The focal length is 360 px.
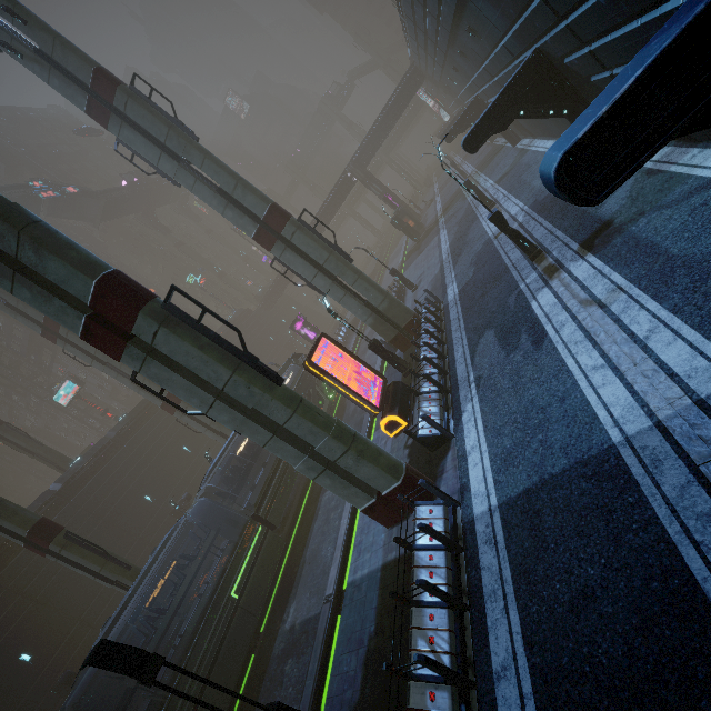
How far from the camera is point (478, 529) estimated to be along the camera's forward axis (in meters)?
8.21

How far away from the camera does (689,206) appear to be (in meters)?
8.82

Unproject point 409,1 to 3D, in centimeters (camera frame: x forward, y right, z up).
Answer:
(2005, 304, 1995)

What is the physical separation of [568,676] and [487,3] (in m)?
19.4

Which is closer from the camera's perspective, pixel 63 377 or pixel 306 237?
pixel 306 237

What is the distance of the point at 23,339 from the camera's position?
50375 millimetres

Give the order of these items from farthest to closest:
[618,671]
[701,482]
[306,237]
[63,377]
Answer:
[63,377] > [306,237] > [701,482] > [618,671]

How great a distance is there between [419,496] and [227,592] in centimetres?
1094

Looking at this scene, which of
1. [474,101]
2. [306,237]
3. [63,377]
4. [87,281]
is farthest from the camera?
[63,377]

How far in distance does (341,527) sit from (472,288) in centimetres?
1259

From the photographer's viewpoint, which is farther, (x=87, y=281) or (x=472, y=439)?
(x=472, y=439)

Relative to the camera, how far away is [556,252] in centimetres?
1296

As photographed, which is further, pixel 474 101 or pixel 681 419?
pixel 474 101

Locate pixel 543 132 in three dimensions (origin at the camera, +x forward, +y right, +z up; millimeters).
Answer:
(22344, 11835, 14000)

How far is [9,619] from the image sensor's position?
22.7m

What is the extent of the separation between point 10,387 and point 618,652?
269ft

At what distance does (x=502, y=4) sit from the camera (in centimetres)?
1222

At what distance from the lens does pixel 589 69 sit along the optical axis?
10742mm

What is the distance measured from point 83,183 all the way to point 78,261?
84.1m

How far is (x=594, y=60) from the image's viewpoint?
10078 millimetres

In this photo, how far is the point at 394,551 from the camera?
33.6 ft

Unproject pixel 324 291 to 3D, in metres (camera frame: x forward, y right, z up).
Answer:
(19.03, -1.64, 3.42)

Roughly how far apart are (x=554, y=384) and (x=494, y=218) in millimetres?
7386
